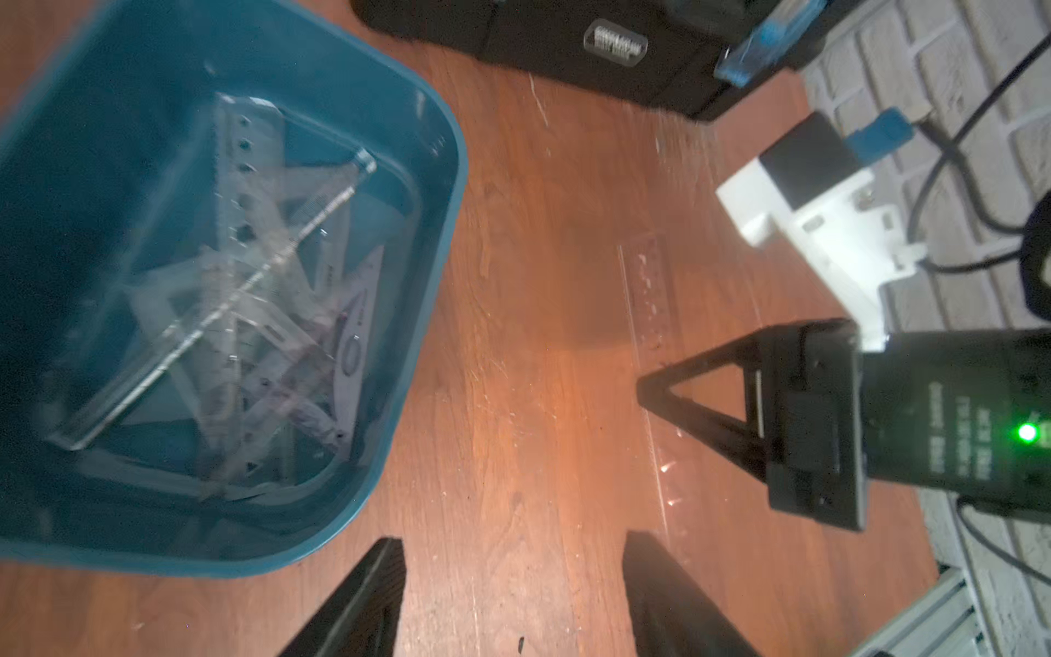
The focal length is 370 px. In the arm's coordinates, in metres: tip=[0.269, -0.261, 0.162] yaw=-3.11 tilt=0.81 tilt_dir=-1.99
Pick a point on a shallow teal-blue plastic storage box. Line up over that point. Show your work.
Shallow teal-blue plastic storage box: pixel (107, 144)
Where the gripper would land: (418, 478)
Error right in the image: about -0.157 m
Error up in the image: about 0.149 m
Image right, in the arm's axes = (cos(yaw), sin(yaw)) = (cos(-3.11), sin(-3.11)) = (-1.000, -0.032)
Image up, in the arm's axes = (-sin(yaw), cos(yaw)) = (0.032, -1.000)
Move = error right * image right + error up * image up = -0.157 * (-1.000, -0.032) + 0.149 * (0.032, -1.000) = (0.162, -0.144) m
Target = tip + move = (0.269, -0.261) + (0.162, -0.144) = (0.431, -0.405) m
Length of the move = sqrt(0.162^2 + (-0.144)^2) = 0.217 m
Lined up already (within 0.02 m)? 0.217 >= 0.02, so no
